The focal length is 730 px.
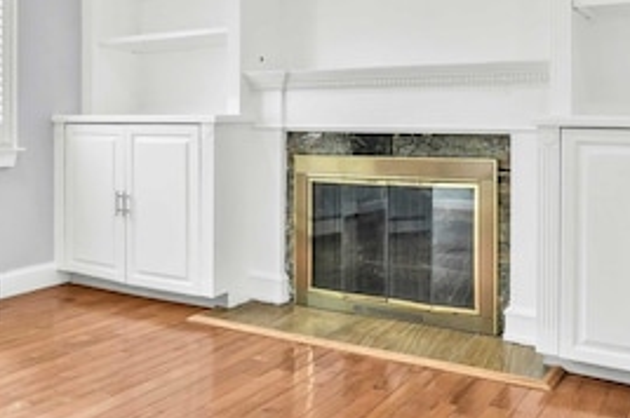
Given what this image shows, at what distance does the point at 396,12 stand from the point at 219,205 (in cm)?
132

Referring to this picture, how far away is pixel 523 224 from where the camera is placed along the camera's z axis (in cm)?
323

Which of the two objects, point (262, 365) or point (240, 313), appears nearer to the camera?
point (262, 365)

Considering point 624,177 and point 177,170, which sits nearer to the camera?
point 624,177

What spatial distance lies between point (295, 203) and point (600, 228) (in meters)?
1.68

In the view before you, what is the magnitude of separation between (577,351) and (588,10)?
4.40 ft

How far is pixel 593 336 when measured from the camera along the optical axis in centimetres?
273

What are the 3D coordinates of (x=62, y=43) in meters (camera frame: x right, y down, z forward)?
(-1.49, -0.99, 4.24)

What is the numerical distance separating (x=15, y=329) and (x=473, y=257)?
7.04 feet

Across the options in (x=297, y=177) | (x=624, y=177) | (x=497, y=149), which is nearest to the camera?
(x=624, y=177)

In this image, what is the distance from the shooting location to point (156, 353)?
320cm

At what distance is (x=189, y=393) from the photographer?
9.04ft

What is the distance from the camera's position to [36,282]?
4.26 m

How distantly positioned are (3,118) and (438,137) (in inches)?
92.3

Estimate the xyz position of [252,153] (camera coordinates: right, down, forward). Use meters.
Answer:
(-0.33, -0.31, 3.92)

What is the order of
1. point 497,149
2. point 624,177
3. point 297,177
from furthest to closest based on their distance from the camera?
point 297,177 > point 497,149 > point 624,177

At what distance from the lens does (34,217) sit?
4.22 m

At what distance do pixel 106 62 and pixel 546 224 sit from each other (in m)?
2.86

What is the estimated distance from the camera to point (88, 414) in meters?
2.59

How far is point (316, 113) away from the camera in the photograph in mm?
3726

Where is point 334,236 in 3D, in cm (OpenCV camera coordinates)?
(11, 12, 381)

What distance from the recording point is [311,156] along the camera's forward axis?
380 centimetres
